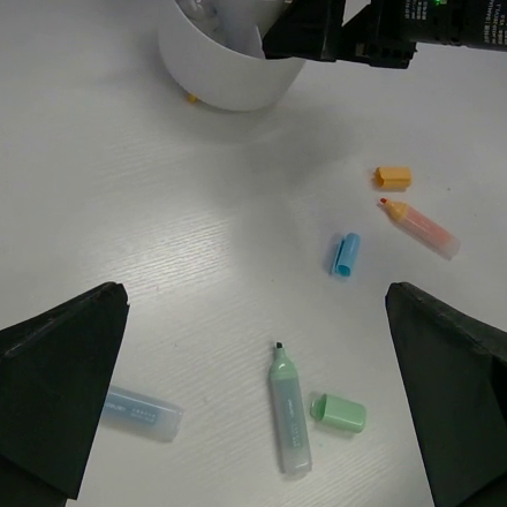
Along the gripper's pointing direction, would the blue cap at <342, 269> lie beyond a 10 inches advance?
no
Along the gripper's pointing direction, would the green marker at <284, 373> lie beyond a 1 inch advance?
yes
Along the gripper's pointing direction, would the green cap at <337, 413> lie beyond a 0.7 inches advance?
yes
